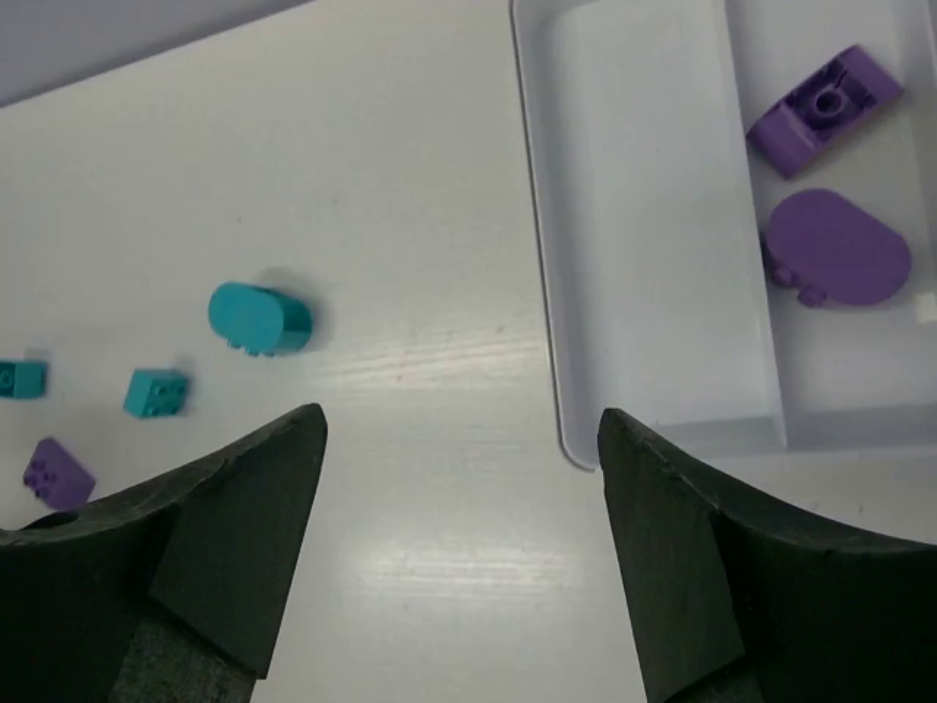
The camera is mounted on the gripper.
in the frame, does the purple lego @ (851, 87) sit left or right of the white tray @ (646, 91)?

right

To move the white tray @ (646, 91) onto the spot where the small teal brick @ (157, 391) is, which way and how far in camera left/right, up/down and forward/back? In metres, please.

left: 0.320 metres, then down: 0.174 metres, then forward: 0.084 metres

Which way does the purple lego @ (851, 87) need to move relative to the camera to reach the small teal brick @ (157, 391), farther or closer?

farther

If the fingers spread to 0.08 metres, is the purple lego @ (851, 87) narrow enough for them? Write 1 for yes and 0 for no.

1

